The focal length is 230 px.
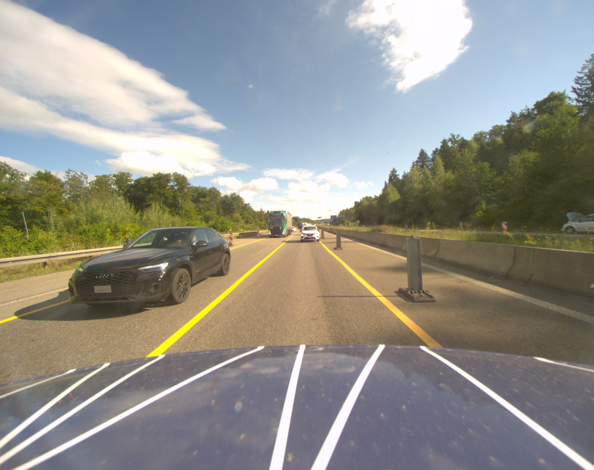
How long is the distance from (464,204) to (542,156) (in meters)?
12.8

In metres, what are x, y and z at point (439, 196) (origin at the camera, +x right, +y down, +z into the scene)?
(27.95, -7.46, 44.74)

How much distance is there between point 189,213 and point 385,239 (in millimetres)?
77515

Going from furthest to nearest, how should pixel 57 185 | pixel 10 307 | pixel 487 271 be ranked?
pixel 57 185 > pixel 487 271 > pixel 10 307

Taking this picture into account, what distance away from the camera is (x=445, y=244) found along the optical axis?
911cm

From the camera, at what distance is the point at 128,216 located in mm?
35079

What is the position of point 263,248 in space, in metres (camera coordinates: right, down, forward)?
(-2.59, 1.03, 18.24)

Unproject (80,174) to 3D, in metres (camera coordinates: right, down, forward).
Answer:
(-47.03, -13.17, 52.06)

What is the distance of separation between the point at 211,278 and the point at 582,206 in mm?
32807

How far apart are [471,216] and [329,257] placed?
1580 inches

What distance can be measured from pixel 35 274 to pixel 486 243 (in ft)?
54.9

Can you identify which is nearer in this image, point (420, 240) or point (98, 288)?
point (98, 288)

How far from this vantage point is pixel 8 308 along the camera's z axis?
18.6 feet

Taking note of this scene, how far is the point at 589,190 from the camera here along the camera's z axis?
19.7 metres

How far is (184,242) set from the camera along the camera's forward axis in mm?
7531

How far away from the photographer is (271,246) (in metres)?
19.6

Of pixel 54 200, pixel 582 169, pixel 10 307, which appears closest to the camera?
pixel 10 307

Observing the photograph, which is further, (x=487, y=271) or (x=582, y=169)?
(x=582, y=169)

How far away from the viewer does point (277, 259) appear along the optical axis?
11978mm

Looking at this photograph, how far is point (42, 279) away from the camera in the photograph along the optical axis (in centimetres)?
881

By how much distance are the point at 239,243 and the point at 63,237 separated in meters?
21.5

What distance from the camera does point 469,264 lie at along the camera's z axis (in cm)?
756
